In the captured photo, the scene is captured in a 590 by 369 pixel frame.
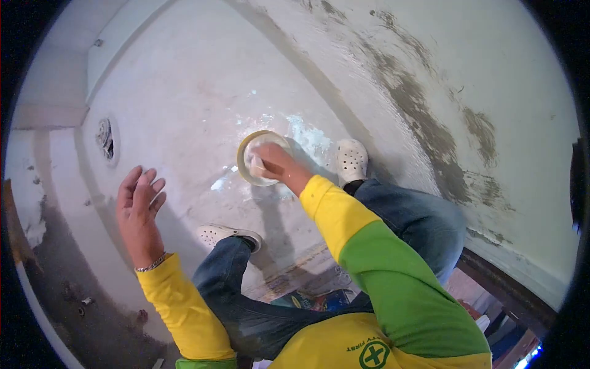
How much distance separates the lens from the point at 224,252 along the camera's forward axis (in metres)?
0.519

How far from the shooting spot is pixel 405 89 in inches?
9.70

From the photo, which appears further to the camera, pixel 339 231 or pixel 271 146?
pixel 271 146

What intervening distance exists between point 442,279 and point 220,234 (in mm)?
713

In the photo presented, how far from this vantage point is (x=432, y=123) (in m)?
0.237

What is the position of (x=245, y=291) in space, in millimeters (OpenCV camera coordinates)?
(-214, 440, 692)

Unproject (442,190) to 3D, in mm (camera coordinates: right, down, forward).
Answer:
(308, 9, 314)

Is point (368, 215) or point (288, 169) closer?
point (368, 215)

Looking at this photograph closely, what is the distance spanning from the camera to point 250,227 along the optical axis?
2.385ft

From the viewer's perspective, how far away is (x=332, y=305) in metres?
0.598

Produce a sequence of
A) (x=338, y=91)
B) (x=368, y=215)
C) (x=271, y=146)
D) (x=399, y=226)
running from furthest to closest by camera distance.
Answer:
1. (x=338, y=91)
2. (x=271, y=146)
3. (x=399, y=226)
4. (x=368, y=215)

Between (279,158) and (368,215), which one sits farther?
(279,158)

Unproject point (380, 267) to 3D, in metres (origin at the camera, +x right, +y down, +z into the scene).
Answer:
(0.110, 0.107, 0.217)

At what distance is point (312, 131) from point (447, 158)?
0.499 metres

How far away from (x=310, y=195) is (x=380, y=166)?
366 mm

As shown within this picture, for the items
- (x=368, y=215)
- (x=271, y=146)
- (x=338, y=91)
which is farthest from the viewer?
(x=338, y=91)

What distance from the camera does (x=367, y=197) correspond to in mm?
488

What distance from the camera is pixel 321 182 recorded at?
0.354 m

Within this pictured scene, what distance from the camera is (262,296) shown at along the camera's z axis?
2.234 feet

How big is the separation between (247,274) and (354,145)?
661mm

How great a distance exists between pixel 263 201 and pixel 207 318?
52.0 centimetres

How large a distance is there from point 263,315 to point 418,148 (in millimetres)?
489

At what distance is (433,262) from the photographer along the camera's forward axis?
0.243m
